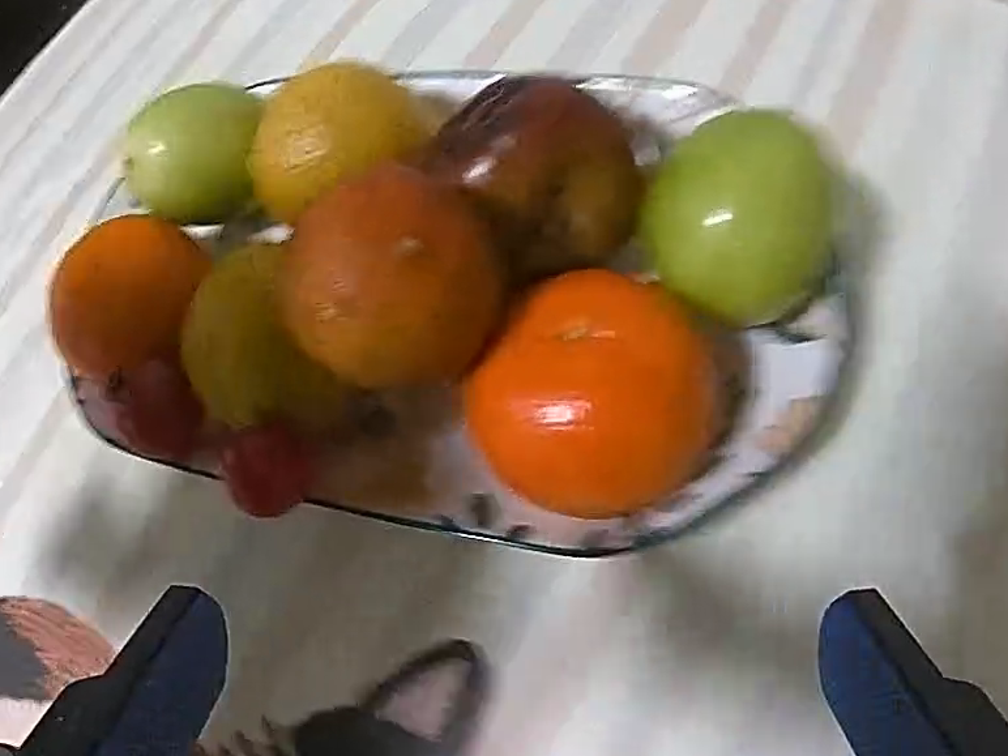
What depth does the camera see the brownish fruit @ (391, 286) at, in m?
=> That's 0.18 m.
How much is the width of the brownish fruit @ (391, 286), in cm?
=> My estimate is 5 cm.
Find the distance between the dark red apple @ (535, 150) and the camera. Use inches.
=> It's roughly 8 in from the lens.
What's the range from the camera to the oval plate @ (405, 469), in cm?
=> The oval plate @ (405, 469) sits about 24 cm away.
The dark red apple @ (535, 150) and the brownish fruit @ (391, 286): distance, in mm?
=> Best guess: 60 mm.
